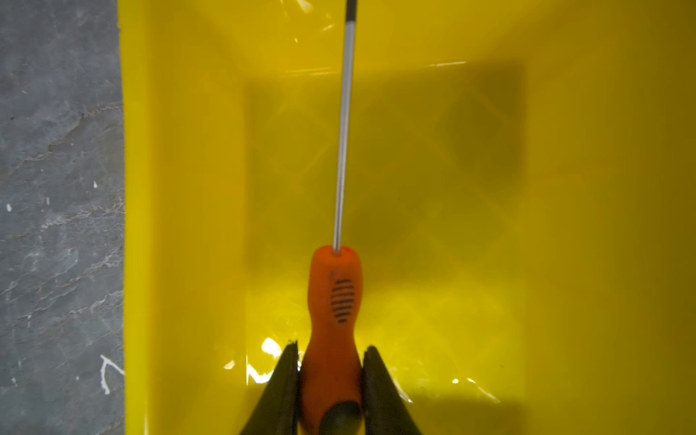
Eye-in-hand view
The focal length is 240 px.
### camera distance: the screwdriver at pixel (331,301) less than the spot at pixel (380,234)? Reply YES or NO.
YES

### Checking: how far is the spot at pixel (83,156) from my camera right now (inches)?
Approximately 6.5 inches.

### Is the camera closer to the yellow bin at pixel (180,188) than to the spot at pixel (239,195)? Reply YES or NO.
YES

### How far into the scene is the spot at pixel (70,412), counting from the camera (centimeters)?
The depth is 16.8 centimeters.

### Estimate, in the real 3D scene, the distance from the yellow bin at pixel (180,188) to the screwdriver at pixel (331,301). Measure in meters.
Just about 0.072 meters.

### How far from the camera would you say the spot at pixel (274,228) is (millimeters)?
It's 145 millimeters away.

